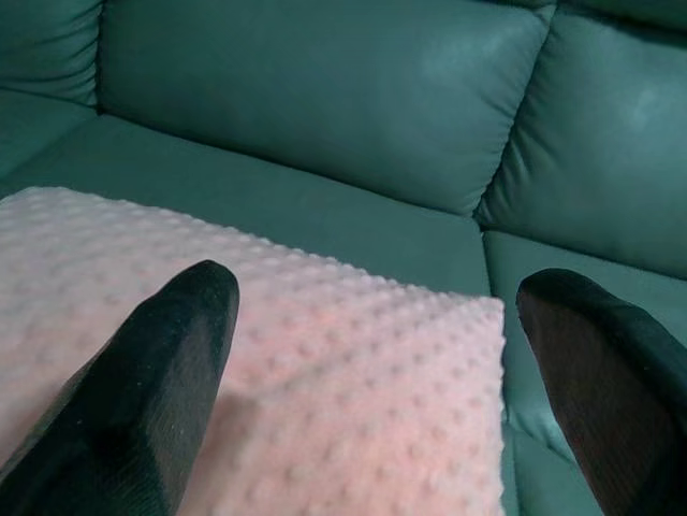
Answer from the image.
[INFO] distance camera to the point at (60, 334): 228 millimeters
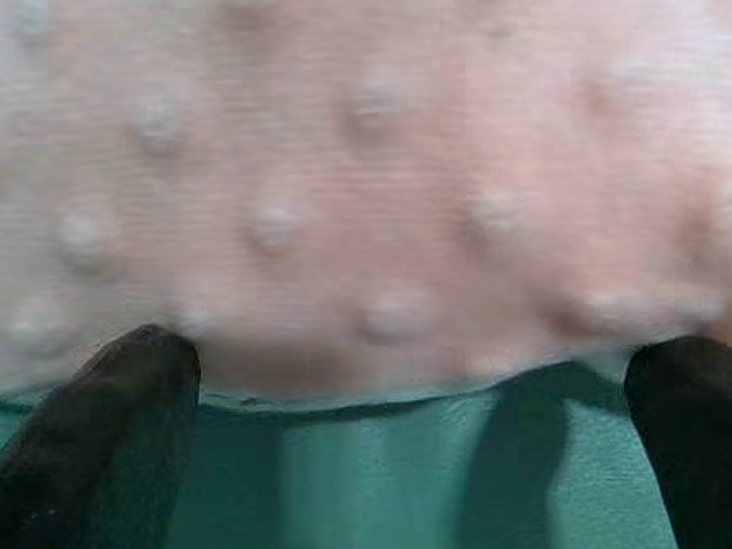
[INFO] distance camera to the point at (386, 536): 138 millimeters
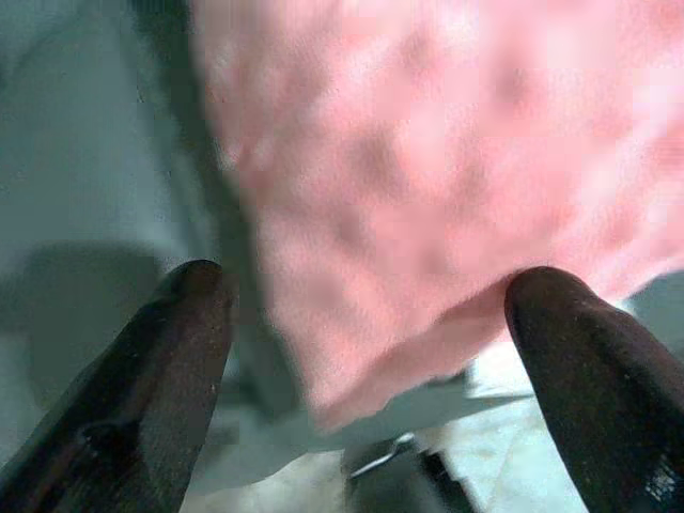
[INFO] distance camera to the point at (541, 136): 87 millimeters
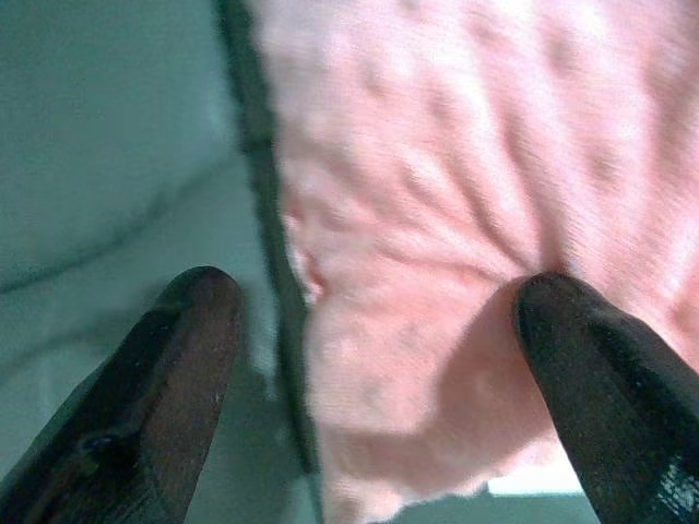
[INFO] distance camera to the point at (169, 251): 233 millimeters
